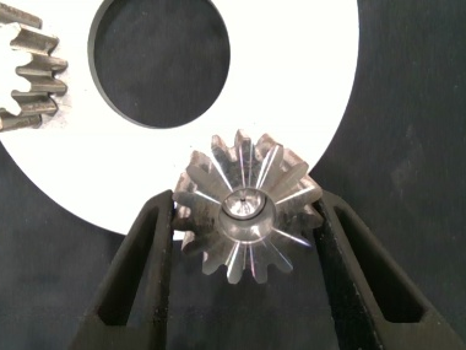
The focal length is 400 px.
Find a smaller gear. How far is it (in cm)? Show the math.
Pixel: (247, 192)
Edges: (181, 174), (309, 242)
Apparent size = √((309 − 181)² + (242 − 174)²) = 145 px
Actual size ≈ 3.9 cm
Depth = focal length × actual size ÷ apparent size = 400 × 3.9 ÷ 145 = 10.8 cm
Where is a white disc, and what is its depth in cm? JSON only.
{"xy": [99, 161], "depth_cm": 15.6}
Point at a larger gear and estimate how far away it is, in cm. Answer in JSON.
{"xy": [1, 103], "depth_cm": 12.4}
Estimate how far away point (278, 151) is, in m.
0.103
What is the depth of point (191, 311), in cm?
17.9
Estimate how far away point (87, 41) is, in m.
0.143
